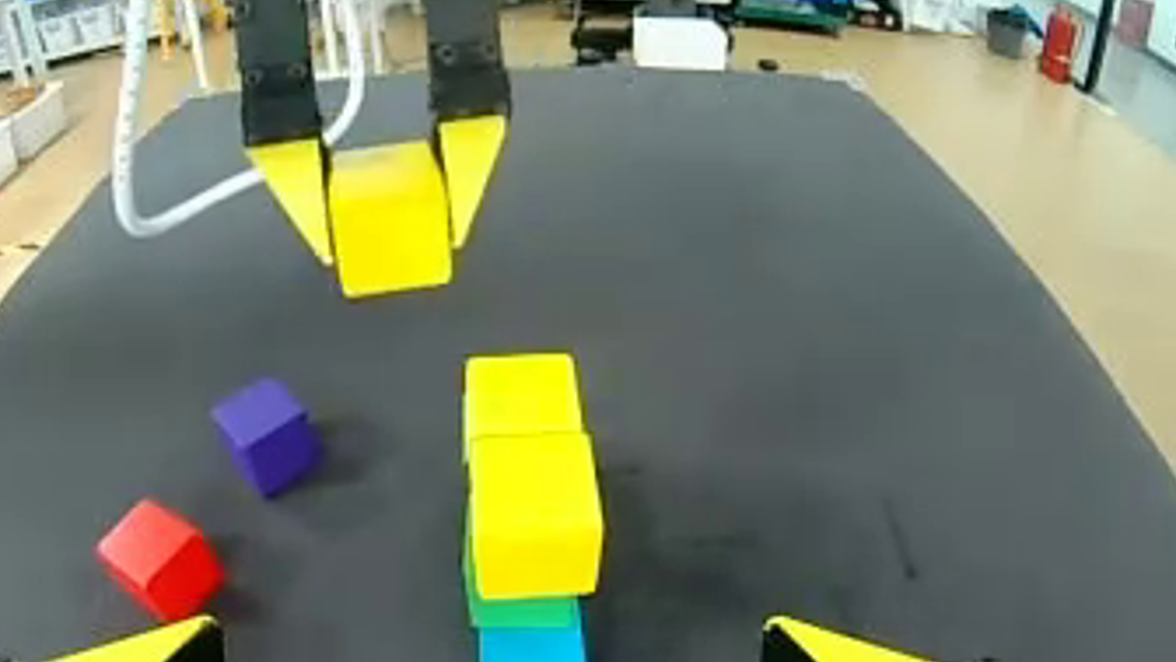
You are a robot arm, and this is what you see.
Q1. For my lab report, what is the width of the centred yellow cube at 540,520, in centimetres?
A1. 3.0

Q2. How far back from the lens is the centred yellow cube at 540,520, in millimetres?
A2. 167

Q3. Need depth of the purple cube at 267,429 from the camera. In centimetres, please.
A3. 27.4

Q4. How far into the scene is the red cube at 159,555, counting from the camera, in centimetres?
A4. 22.9

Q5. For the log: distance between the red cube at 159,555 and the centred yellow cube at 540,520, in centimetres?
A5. 14.6

